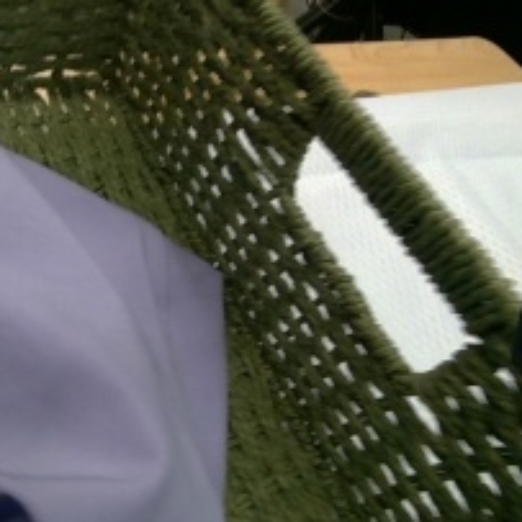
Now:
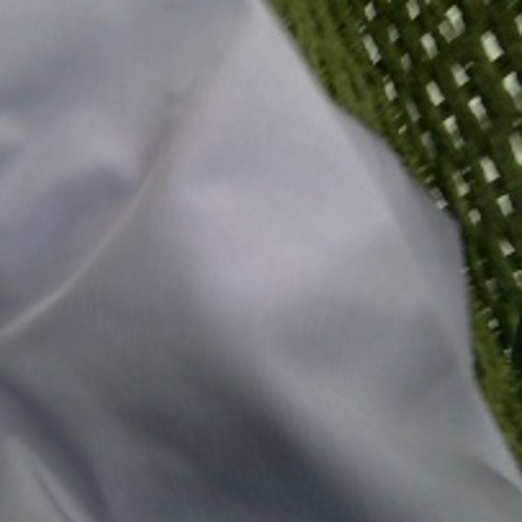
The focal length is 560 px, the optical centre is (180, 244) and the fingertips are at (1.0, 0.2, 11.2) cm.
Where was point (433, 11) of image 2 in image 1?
[180, 131]
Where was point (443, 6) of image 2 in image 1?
[184, 127]
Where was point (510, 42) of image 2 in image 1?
[217, 146]
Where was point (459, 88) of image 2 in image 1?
[204, 179]
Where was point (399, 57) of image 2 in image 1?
[175, 163]
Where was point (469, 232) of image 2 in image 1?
[230, 277]
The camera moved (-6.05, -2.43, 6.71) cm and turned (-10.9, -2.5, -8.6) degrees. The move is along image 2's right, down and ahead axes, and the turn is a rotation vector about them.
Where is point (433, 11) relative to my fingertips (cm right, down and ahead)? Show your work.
Match in image 1: (180, 131)
Lens distortion: small
Corrected for the turn = (180, 131) rotated by (10.9, 2.5, 8.6) degrees = (231, 18)
Disparity in x = 231 - 433 = -202 px
Pixels from centre = 231 - 180 = 51 px
Depth = (focal length * move right - pixels from centre * move ahead) / disparity = (560 * (-6.05) - 51 * 6.71) / (-202) = (-3388 - 342.21) / (-202) = -3730.21 / (-202) = 18.5 cm
Right of the camera = (x - centre x) * depth / focal length = (433 - 180) * 18.5 / 560 = 8.4 cm
Down from the camera = (y - centre y) * depth / focal length = (11 - 244) * 18.5 / 560 = -7.7 cm
Offset = (right, down, depth) - fingertips = (8.4, -7.7, 18.5) - (1.0, 0.2, 11.2) = (7.4, -7.9, 7.3) cm
Between the fingers? no
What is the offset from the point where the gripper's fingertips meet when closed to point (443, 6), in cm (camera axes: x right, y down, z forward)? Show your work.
Match in image 1: (184, 127)
Lens distortion: small
Corrected for the turn = (184, 127) rotated by (10.9, 2.5, 8.6) degrees = (236, 14)
Disparity in x = 236 - 443 = -207 px
Pixels from centre = 236 - 180 = 56 px
Depth = (focal length * move right - pixels from centre * move ahead) / disparity = (560 * (-6.05) - 56 * 6.71) / (-207) = (-3388 - 375.76) / (-207) = -3763.76 / (-207) = 18.2 cm
Right of the camera = (x - centre x) * depth / focal length = (443 - 180) * 18.2 / 560 = 8.5 cm
Down from the camera = (y - centre y) * depth / focal length = (6 - 244) * 18.2 / 560 = -7.7 cm
Offset = (right, down, depth) - fingertips = (8.5, -7.7, 18.2) - (1.0, 0.2, 11.2) = (7.5, -7.9, 7.0) cm
Between the fingers? no
